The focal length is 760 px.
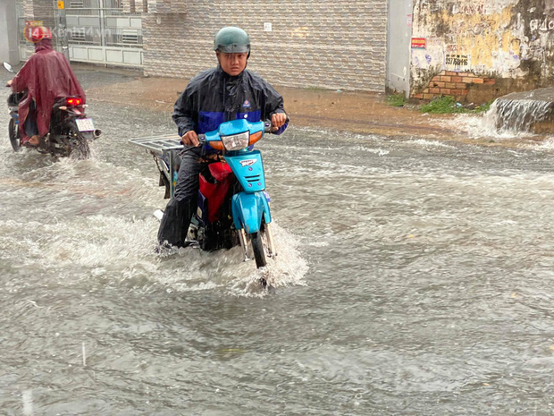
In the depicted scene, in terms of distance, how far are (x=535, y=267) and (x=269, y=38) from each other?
14632mm

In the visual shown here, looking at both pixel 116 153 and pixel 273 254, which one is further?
pixel 116 153

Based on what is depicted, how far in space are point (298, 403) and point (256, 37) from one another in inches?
663

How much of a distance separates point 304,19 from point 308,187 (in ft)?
35.6

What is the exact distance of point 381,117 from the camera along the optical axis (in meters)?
14.0

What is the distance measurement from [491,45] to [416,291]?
9.83 meters

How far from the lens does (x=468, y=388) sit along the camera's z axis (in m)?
3.75

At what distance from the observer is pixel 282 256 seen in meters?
5.85

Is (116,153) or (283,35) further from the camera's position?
(283,35)

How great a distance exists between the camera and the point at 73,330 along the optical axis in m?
4.62

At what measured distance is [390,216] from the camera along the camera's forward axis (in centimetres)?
715

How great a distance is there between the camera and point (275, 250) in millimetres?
5359

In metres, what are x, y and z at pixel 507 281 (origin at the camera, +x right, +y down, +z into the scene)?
(1.62, 0.52, 5.32)

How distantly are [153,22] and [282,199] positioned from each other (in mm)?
15762

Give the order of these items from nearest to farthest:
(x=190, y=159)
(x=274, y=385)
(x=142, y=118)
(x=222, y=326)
1. (x=274, y=385)
2. (x=222, y=326)
3. (x=190, y=159)
4. (x=142, y=118)

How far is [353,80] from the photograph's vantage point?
1748 cm

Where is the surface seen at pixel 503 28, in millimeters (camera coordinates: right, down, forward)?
(4087, -3241, 13641)

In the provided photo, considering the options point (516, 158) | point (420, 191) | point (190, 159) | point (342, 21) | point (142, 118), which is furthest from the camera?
point (342, 21)

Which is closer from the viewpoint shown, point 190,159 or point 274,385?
point 274,385

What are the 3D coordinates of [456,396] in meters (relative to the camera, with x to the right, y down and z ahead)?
(0.87, 0.92, 3.67)

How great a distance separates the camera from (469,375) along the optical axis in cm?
390

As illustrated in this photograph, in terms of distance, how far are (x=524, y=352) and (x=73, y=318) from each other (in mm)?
2742

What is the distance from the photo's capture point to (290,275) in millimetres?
5488
